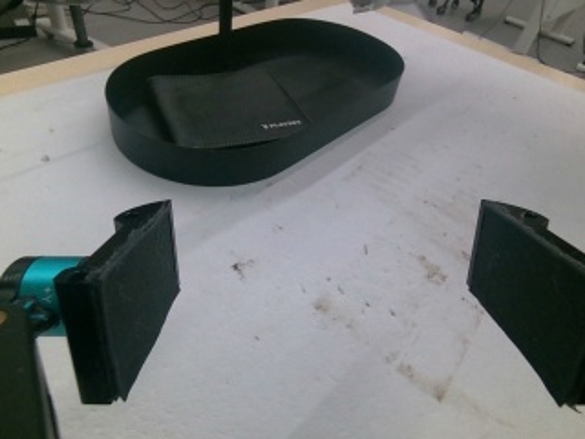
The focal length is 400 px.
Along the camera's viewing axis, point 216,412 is 16.1 cm out.
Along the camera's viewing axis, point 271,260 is 22.5 cm out.
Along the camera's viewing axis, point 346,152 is 32.0 cm out.
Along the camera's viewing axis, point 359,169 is 30.6 cm out.
